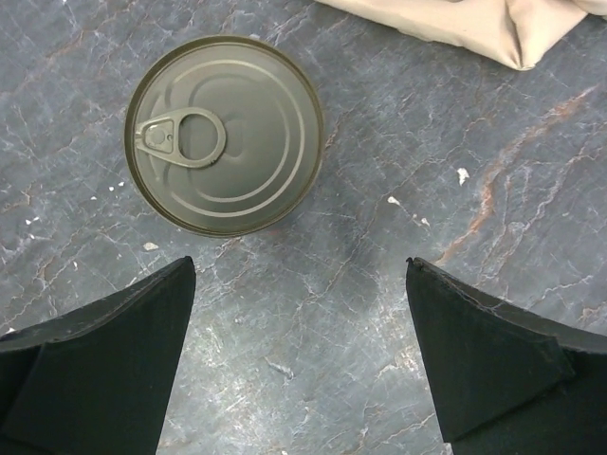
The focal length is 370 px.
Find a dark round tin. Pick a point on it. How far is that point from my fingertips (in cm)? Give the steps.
Where the fingertips would meet: pixel (298, 270), depth ~ 14.9 cm
Dark round tin: pixel (224, 127), depth ~ 13.8 cm
Ahead = object depth - fingertip depth = 13.8 - 14.9 = -1.1 cm
Right of the fingertips ~ -2.8 cm
Down from the fingertips ~ -5.5 cm
Straight-line distance = sqrt(ahead**2 + right**2 + down**2) = sqrt((-1.1)**2 + (-2.8)**2 + (-5.5)**2) = 6.3 cm
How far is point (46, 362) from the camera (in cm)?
6.4
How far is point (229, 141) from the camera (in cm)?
13.9
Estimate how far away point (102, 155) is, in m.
0.24
